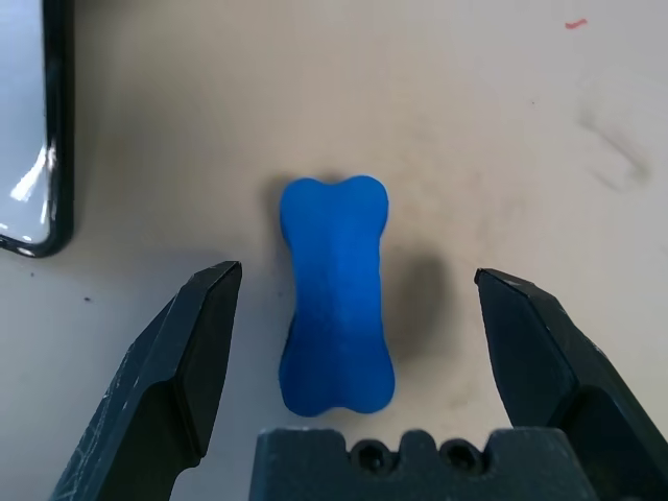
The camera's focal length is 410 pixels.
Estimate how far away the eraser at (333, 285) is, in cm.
11.7
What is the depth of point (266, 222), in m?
0.135
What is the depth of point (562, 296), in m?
0.135
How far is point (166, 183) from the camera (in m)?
0.136
